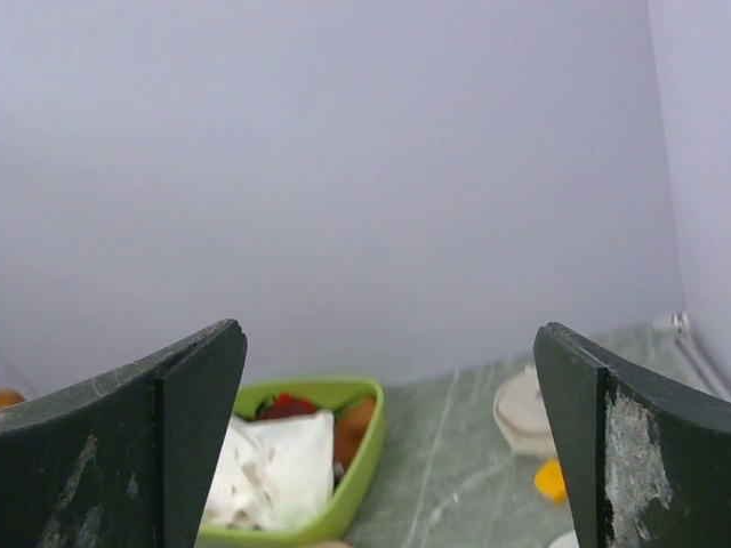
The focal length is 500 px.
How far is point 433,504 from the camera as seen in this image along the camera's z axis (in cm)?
64.7

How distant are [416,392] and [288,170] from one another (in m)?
0.424

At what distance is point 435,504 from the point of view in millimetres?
646

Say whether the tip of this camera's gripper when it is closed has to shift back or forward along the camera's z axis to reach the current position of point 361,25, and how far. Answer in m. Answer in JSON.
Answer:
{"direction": "forward", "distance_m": 0.477}

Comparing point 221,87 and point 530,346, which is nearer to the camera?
point 221,87

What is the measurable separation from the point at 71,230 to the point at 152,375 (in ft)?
2.798

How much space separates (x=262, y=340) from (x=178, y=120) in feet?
1.261

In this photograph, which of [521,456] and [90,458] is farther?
[521,456]

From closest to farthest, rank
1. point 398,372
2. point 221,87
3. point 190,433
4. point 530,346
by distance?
point 190,433, point 221,87, point 530,346, point 398,372

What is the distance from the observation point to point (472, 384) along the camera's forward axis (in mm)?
811

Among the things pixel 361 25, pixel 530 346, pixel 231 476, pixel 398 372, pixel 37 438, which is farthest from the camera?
pixel 398 372

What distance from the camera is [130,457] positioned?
0.092 meters

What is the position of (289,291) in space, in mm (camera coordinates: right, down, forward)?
(-124, 29, 835)

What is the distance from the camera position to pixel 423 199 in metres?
0.725

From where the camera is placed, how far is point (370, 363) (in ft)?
2.899

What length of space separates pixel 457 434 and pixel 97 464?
0.706 m

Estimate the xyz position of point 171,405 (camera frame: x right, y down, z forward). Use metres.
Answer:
(-0.040, 0.028, 0.107)

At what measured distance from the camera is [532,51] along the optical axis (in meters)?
0.609

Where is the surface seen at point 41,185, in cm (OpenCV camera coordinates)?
(-49.7, -13.6, 80.1)

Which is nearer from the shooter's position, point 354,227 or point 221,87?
point 221,87

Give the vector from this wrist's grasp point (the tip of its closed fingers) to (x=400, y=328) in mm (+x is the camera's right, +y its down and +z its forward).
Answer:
(53, 74, 690)

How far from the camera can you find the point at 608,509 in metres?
0.092

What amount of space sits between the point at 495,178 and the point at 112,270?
64.2 cm

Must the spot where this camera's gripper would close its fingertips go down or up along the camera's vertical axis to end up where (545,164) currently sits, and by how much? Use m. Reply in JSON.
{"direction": "up", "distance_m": 0.171}

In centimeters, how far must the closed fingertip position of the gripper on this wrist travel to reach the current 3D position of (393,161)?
58.4

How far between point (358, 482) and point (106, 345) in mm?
558

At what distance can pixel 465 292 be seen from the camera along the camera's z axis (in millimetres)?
789
